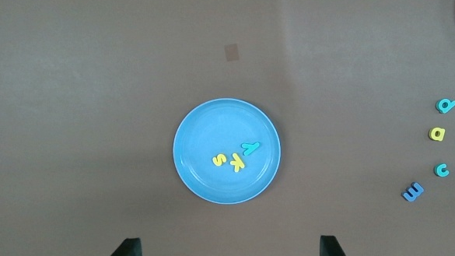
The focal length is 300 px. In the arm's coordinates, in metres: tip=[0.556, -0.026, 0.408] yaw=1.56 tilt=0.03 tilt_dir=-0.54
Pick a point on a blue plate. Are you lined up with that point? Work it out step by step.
Blue plate: pixel (209, 131)
Spot straight below the gripper: (249, 137)
Gap right in the picture ≈ -0.074 m
Gap up in the picture ≈ 0.012 m
Picture right, in the arm's axes = (cos(yaw), sin(yaw)) = (cos(1.56), sin(1.56)) = (0.011, 1.000)
Picture up, in the arm's axes = (-sin(yaw), cos(yaw)) = (-1.000, 0.011)
Move = gap right · picture right + gap up · picture up = -0.074 · (0.011, 1.000) + 0.012 · (-1.000, 0.011) = (-0.013, -0.074) m
Target = tip + move = (0.556, -0.026) + (-0.013, -0.074) = (0.543, -0.100) m
Length of the move = √((-0.013)² + (-0.074)²) = 0.075 m
Lined up (within 0.02 m)? 0.075 ≥ 0.02, so no
